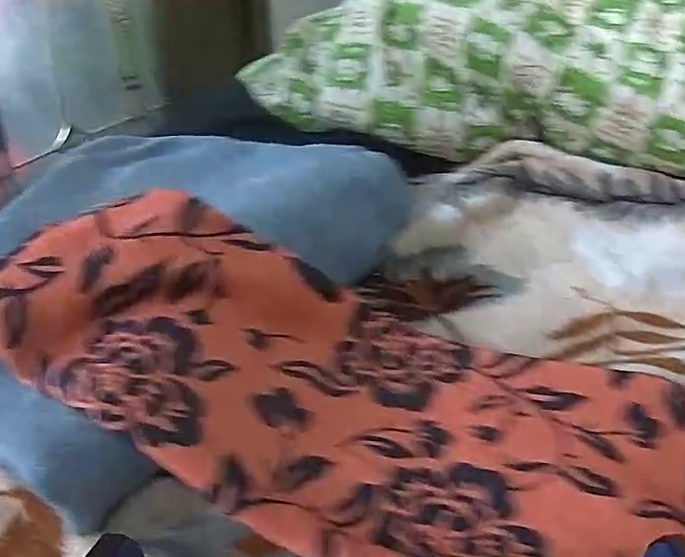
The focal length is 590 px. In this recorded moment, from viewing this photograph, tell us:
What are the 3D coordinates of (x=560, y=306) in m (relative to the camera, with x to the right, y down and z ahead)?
(0.135, 0.015, 0.345)

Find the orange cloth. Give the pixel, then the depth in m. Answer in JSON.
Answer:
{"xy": [468, 441], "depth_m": 0.248}

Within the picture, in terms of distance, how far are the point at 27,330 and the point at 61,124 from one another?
71.0 cm

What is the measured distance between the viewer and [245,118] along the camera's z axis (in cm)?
46.7

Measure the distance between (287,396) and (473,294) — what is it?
0.517 ft

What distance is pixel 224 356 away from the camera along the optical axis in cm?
24.8

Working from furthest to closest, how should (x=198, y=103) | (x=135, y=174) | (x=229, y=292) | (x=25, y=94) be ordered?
(x=25, y=94) > (x=198, y=103) > (x=135, y=174) > (x=229, y=292)

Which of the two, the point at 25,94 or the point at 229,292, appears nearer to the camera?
the point at 229,292

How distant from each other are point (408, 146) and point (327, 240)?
0.484ft

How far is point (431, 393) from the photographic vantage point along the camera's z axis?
27.7cm

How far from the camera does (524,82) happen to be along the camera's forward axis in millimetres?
404

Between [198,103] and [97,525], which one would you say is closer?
[97,525]

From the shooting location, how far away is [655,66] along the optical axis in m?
0.364

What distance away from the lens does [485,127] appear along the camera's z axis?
445 millimetres

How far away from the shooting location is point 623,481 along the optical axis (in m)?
0.219

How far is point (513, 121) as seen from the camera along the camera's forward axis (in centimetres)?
43.7

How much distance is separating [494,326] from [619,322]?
0.081 metres

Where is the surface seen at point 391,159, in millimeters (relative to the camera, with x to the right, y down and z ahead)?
(35, -87, 417)
